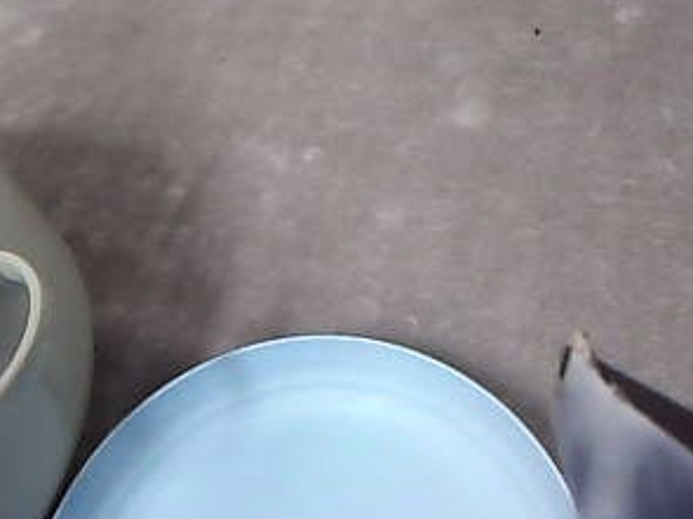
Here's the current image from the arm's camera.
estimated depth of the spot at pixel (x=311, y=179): 0.49 metres
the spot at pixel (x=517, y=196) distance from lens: 0.46 metres
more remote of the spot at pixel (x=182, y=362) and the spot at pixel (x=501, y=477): the spot at pixel (x=182, y=362)
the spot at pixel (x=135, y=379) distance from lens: 0.46 metres
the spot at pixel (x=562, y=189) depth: 0.46 metres
